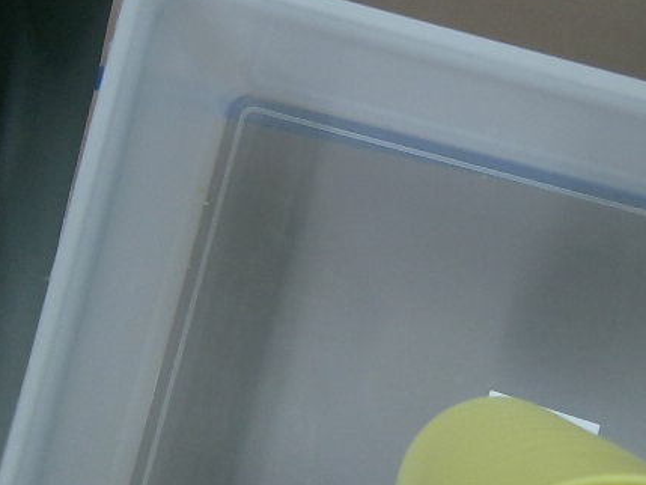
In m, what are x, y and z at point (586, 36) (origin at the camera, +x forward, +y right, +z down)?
(0.272, 0.105, -0.082)

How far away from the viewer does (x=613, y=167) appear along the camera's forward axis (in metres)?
0.25

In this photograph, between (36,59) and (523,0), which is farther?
(36,59)

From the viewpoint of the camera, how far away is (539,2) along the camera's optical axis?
0.27 metres

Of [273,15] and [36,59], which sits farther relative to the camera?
[36,59]

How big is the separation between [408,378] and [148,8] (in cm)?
16.6

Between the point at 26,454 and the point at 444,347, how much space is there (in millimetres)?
153

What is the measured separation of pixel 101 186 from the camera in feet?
0.59

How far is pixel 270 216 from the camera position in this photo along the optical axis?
27.6 centimetres

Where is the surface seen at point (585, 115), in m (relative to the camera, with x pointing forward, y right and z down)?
(0.198, 0.075, -0.037)

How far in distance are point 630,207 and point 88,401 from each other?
209 mm

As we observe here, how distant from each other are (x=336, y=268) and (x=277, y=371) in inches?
1.80

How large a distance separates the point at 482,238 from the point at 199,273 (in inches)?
4.39

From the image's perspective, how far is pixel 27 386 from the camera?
0.18 meters

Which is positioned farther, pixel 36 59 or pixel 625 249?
pixel 36 59

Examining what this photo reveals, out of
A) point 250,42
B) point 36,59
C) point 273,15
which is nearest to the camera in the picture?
point 273,15

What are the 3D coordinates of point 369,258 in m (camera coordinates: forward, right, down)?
(0.274, 0.018, 0.006)

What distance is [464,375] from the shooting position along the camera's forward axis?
10.70 inches

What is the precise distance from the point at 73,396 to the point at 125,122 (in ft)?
0.26

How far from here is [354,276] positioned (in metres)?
0.27

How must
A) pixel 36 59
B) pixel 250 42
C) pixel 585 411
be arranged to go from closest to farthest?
pixel 250 42
pixel 585 411
pixel 36 59

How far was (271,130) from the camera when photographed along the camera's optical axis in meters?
0.28

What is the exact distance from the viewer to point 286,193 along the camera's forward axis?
275 mm
